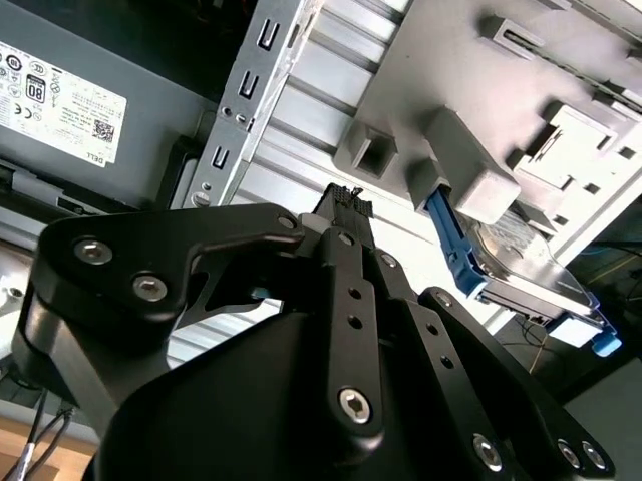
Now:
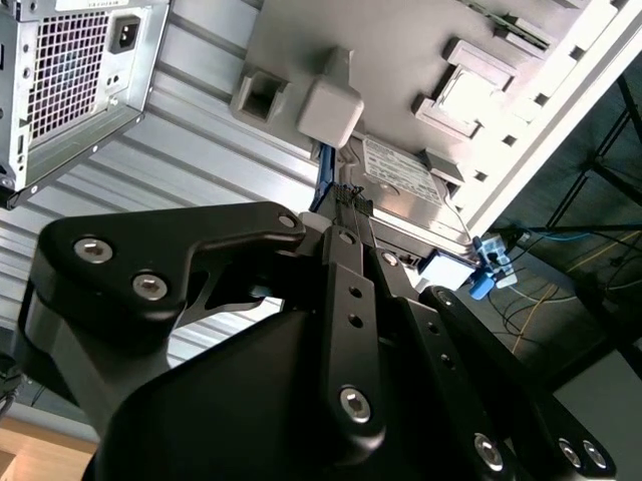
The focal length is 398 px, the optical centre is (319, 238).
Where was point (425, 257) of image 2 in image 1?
[555, 317]
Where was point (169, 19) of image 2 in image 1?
[287, 81]
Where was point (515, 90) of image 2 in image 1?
[608, 148]
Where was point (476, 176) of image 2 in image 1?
[556, 220]
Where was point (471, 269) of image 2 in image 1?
[598, 329]
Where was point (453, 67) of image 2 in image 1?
[553, 128]
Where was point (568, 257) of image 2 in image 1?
[588, 269]
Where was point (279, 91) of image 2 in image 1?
[393, 150]
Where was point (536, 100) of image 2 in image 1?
[623, 154]
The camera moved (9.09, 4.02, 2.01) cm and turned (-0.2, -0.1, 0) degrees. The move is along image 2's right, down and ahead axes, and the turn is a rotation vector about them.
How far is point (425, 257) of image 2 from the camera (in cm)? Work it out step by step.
Same point in image 1: (555, 317)
Lens distortion: small
Corrected for the turn = (555, 317) rotated by (0.2, 0.1, 0) degrees = (556, 316)
Parallax in x = 556 - 425 = 131 px
Pixels from centre = 556 - 319 = 237 px
Depth = (focal length * move right - pixels from centre * move ahead) / parallax = (398 * 9.09 - 237 * 2.01) / 131 = (3617.82 - 476.37) / 131 = 3141.45 / 131 = 24.0 cm
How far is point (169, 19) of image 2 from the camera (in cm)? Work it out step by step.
Same point in image 1: (287, 81)
Lens distortion: small
Corrected for the turn = (287, 81) rotated by (0.2, 0.1, 0) degrees = (288, 79)
Parallax in x = 288 - 169 = 119 px
Pixels from centre = 288 - 319 = -31 px
Depth = (focal length * move right - pixels from centre * move ahead) / parallax = (398 * 9.09 - (-31) * 2.01) / 119 = (3617.82 - (-62.31)) / 119 = 3680.13 / 119 = 30.9 cm
